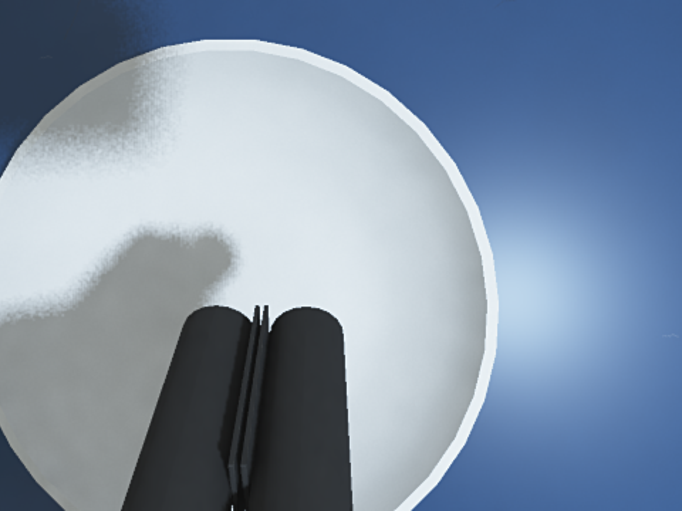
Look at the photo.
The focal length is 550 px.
- Tell me the distance from the camera to point (361, 251). Tell me briefly.
- It's about 0.19 m away.
- Could you estimate how far the bowl at pixel (239, 227) is from the camera? Tell me briefly.
- 0.19 m.
- Find the distance between point (564, 92) and the bowl at pixel (239, 227). Tell me briefly.
- I'd say 0.12 m.
- How far away does point (671, 121) sit from the point where this was shot? Tell me briefly.
- Approximately 0.19 m.
- How much distance lies between point (588, 253) and point (120, 261), point to point? Tell me briefly.
- Estimated: 0.16 m.
- From where this photo was taken, how far away is point (645, 84)? Tell me briefly.
- It's about 0.19 m away.
- How far would I have to move to get from point (671, 121) to point (361, 251) in a straight line? Tell me briefly.
- Around 0.11 m.
